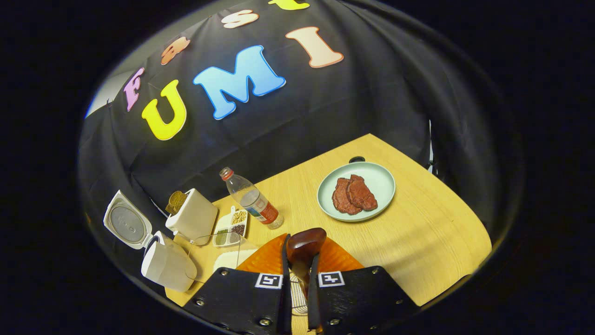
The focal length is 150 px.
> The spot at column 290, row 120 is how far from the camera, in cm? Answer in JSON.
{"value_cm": 58.3}
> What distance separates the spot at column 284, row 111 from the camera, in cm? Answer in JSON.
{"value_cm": 56.1}
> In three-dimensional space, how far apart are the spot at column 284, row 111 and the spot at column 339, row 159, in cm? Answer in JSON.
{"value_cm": 30.6}
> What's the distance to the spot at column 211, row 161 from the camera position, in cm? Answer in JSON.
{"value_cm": 62.7}
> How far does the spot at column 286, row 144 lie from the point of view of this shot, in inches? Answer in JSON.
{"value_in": 24.9}
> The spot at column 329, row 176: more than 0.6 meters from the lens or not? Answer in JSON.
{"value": false}
